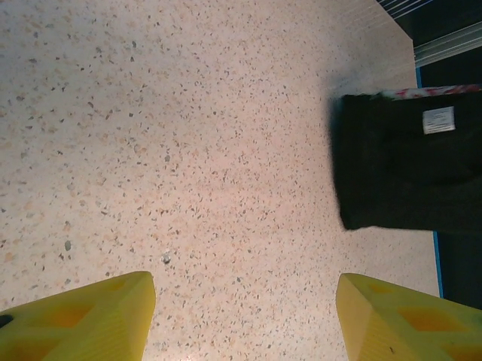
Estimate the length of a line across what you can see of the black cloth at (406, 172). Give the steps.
Physical size ≈ 14.6 cm
Opposite edges: (406, 100), (406, 228)
Apparent size = 228 − 100 = 128 px
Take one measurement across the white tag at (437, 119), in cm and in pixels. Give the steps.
Physical size ≈ 2.4 cm
Opposite edges: (436, 109), (440, 131)
Apparent size = √((440 − 436)² + (131 − 109)²) = 22 px
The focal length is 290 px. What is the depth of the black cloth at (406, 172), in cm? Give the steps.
Depth = focal length × physical size / apparent size = 290 × 14.6 / 128 = 33.1 cm
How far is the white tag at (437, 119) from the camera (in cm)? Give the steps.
Depth = focal length × physical size / apparent size = 290 × 2.4 / 22 = 31.6 cm
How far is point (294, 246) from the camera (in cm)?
30.4
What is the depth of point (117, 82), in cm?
19.5
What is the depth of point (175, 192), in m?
0.216
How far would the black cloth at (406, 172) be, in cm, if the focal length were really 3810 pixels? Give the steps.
Depth = focal length × physical size / apparent size = 3810 × 14.6 / 128 = 434.6 cm
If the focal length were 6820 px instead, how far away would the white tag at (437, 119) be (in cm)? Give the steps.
Depth = focal length × physical size / apparent size = 6820 × 2.4 / 22 = 744.0 cm
